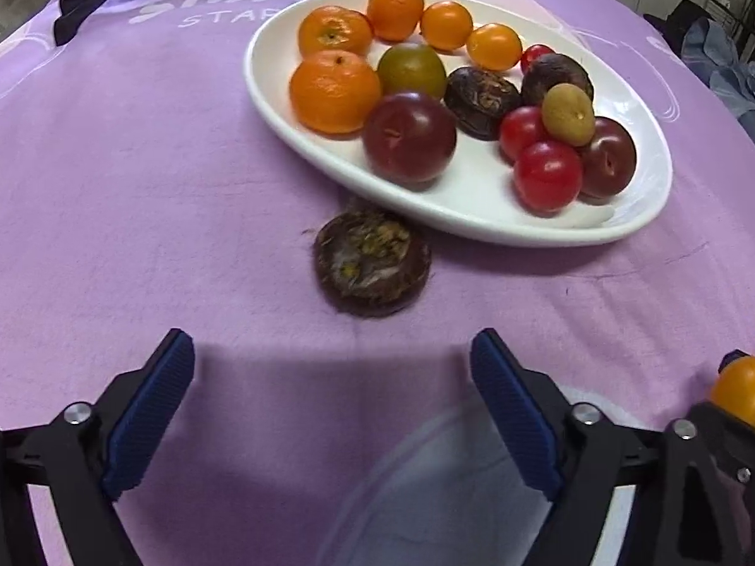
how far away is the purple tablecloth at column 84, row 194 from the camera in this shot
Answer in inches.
I'd estimate 6.6 in.
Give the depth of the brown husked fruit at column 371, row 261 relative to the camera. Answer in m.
0.131 m.
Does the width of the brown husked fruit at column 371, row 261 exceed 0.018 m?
Yep
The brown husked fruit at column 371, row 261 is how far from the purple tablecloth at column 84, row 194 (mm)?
My estimate is 146 mm.
